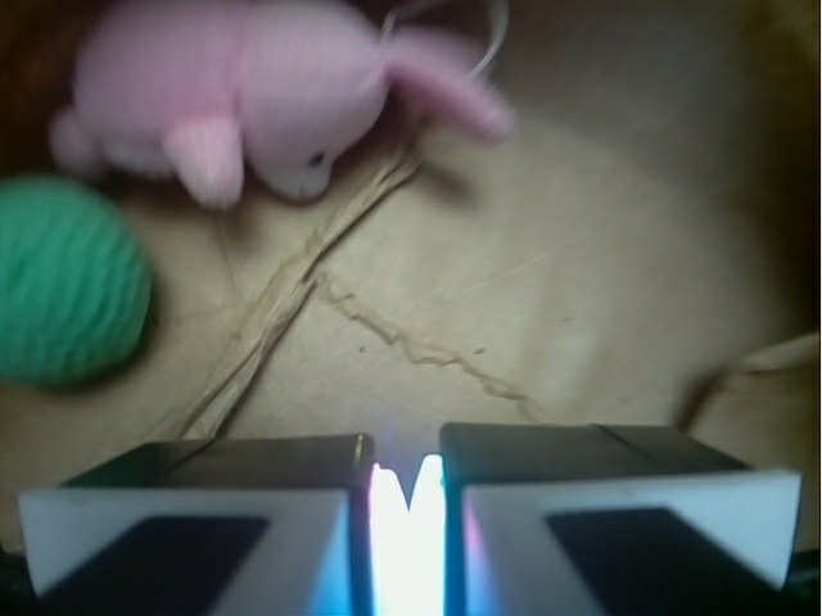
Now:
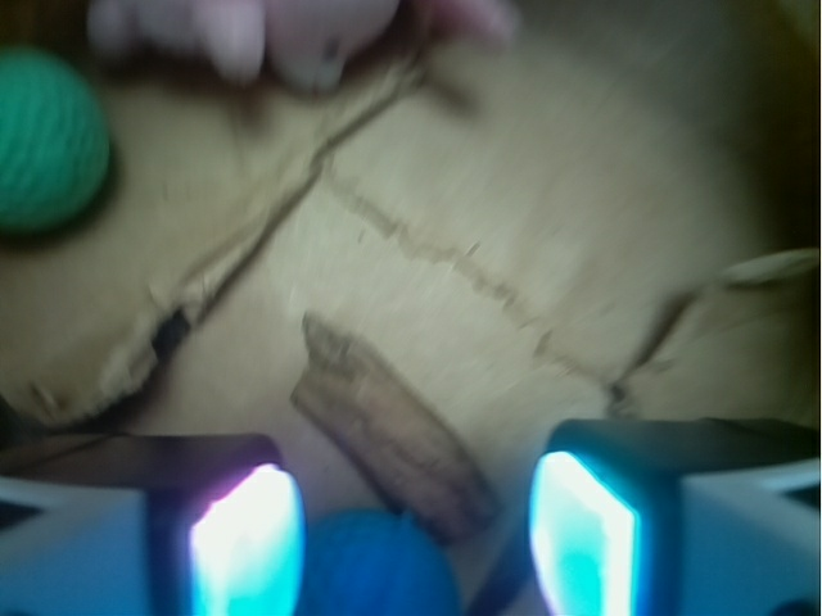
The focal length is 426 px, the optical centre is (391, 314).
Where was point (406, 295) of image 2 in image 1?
[415, 405]
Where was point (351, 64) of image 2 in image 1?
[340, 161]
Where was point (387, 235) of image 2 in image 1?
[390, 342]
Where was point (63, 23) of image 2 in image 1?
[33, 138]
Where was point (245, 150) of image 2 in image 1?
[236, 267]
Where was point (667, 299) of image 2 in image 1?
[687, 382]
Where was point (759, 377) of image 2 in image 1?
[785, 453]
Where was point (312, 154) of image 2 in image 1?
[306, 265]
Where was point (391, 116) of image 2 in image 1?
[384, 214]
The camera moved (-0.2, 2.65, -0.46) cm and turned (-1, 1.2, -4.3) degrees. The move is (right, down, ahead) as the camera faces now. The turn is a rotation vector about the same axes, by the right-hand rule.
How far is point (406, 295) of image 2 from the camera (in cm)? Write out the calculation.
Match in image 1: (415, 405)
Lens distortion: small
Without the rotation = (415, 405) rotated by (1, -1.2, 4.3) degrees = (399, 398)
Shift in y = 398 − 295 = 103 px
Pixels from centre = 398 − 314 = 84 px
Depth = (focal length × move down − pixels from centre × move ahead) ÷ shift = (426 × 2.65 − 84 × (-0.46)) ÷ 103 = (1128.9 − (-38.64)) ÷ 103 = 1167.54 ÷ 103 = 11.3 cm
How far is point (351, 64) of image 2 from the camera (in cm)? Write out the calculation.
Match in image 1: (340, 161)
Lens distortion: small
Without the rotation = (340, 161) rotated by (1, -1.2, 4.3) degrees = (343, 148)
Shift in y = 148 − 64 = 84 px
Pixels from centre = 148 − 314 = -166 px
Depth = (focal length × move down − pixels from centre × move ahead) ÷ shift = (426 × 2.65 − (-166) × (-0.46)) ÷ 84 = (1128.9 − 76.36) ÷ 84 = 1052.54 ÷ 84 = 12.5 cm
